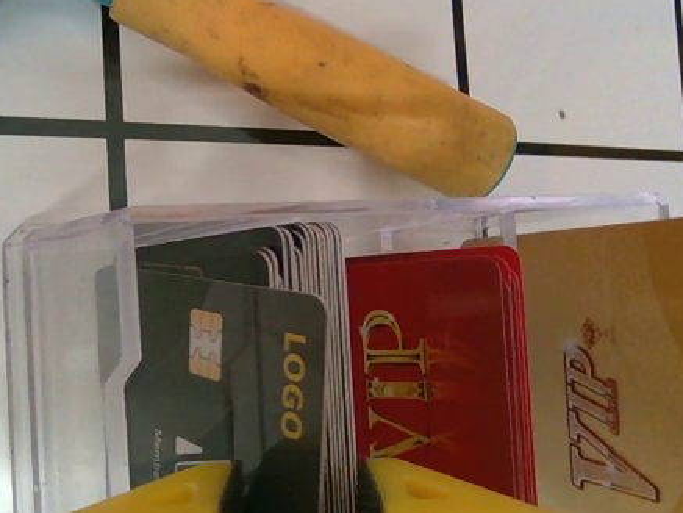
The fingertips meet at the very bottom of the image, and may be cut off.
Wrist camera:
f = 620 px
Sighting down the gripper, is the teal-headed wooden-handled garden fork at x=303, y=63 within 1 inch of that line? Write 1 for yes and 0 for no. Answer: 0
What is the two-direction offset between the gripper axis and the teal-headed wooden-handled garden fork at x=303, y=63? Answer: 0.1 centimetres right, 5.2 centimetres up
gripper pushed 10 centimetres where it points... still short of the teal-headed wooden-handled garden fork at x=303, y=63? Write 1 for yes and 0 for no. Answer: 0
